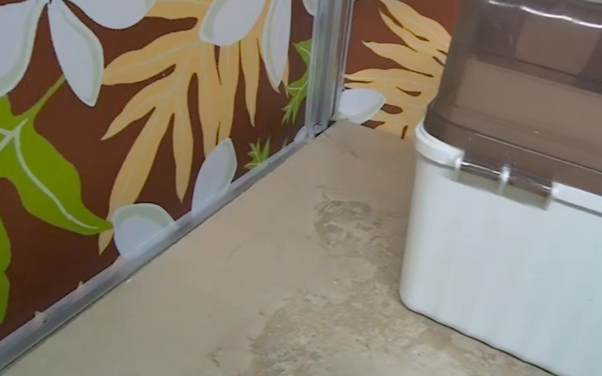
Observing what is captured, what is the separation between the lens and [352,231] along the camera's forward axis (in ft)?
1.368

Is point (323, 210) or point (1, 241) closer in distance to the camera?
point (1, 241)

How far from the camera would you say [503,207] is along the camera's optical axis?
0.257 metres

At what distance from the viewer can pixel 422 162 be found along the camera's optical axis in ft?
0.907

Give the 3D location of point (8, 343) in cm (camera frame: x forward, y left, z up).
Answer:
(35.8, 20.6, -10.2)

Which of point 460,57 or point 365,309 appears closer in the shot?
point 460,57

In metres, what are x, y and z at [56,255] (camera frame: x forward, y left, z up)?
(0.371, 0.181, -0.046)

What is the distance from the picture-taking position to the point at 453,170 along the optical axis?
0.858 ft

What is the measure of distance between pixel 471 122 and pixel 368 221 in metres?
0.192

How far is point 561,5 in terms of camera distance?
214mm

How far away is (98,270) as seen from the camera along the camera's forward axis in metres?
0.413

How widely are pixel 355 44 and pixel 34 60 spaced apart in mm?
408

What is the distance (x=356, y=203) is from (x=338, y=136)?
142mm

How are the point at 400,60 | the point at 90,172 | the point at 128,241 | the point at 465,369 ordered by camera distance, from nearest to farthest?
the point at 465,369 < the point at 90,172 < the point at 128,241 < the point at 400,60

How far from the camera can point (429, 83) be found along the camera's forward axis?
57.8 centimetres

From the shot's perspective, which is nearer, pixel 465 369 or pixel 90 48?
pixel 465 369

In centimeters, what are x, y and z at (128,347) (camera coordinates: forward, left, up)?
(30.6, 10.5, -9.2)

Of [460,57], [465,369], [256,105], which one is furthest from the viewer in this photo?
[256,105]

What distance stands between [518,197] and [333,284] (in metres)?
0.161

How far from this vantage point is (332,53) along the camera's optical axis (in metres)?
0.608

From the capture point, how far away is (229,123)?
0.502m

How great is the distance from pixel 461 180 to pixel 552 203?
5.1 centimetres

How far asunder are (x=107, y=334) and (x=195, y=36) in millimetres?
238
